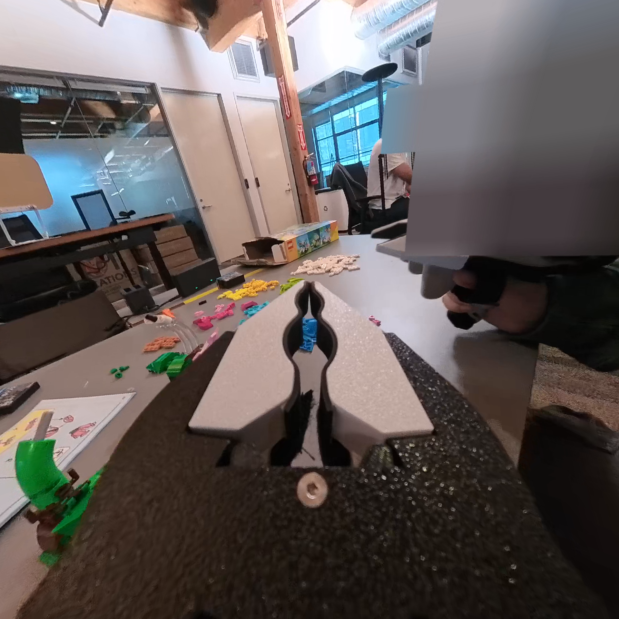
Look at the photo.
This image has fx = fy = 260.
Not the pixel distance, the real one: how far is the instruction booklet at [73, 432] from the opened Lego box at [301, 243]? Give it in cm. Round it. about 61cm
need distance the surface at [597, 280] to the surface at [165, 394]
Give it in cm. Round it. about 31cm
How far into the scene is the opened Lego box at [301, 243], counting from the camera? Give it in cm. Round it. about 74cm
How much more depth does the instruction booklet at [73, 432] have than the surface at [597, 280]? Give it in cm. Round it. about 5cm
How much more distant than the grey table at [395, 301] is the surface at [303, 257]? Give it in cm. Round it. about 37cm
